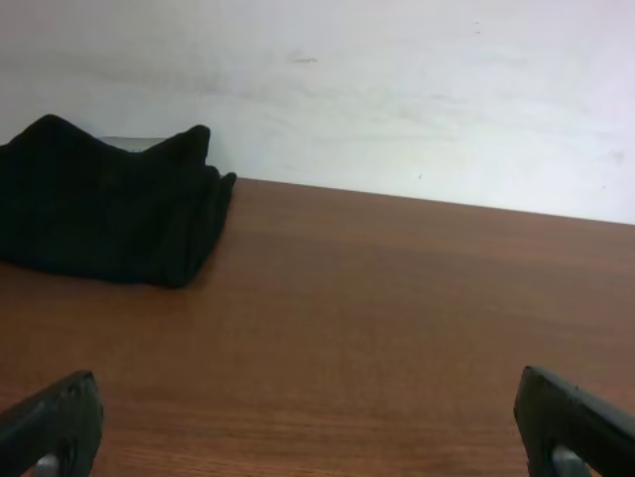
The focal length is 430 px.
how far is it the white wall at 418,92 to the spot at pixel 57,432
[centimeters] Round it. Number only.
56

Is the spot at pixel 57,432 farther from the camera than the white wall at 418,92? Return a boolean.
false

the camera and the spot at pixel 438,221 more than 30 cm apart? Return a boolean.
true

Checking: how far is the spot at pixel 463,351 from the spot at pixel 310,78 (centimeters)? Round it. Number only.
38

Depth estimate for the spot at pixel 463,351, please. [centimeters] Round it. Number only.
37

